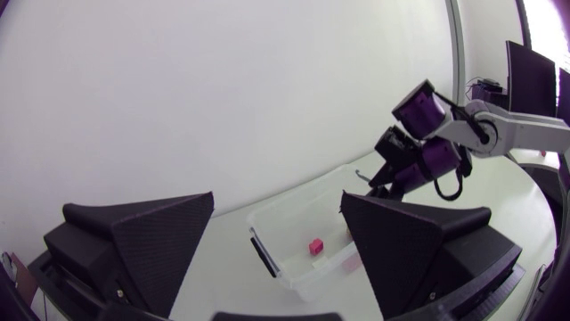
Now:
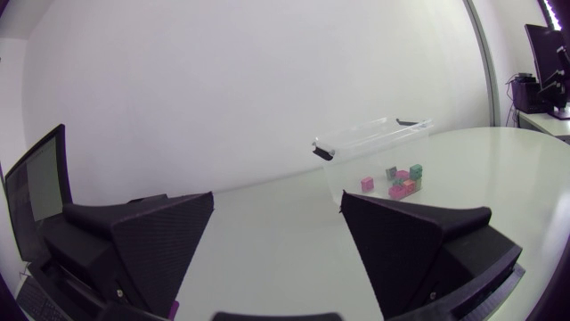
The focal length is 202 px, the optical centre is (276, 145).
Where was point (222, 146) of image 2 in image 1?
[141, 190]
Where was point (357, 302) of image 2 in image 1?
out of view
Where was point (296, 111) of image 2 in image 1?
[223, 142]
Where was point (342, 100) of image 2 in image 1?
[282, 122]
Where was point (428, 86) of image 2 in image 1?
[387, 93]
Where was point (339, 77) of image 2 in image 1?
[280, 92]
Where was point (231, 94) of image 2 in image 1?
[139, 128]
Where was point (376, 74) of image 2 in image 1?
[328, 85]
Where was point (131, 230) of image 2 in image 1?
on the gripper
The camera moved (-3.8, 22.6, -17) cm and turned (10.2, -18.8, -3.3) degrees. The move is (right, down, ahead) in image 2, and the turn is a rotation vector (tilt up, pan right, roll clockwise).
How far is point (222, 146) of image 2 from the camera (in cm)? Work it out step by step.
Match in image 1: (141, 190)
Lens distortion: too large to triangulate
Estimated depth ≈ 79.2 cm
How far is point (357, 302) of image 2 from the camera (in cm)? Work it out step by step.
Match in image 1: out of view, so can't triangulate
Estimated depth ≈ 20.4 cm
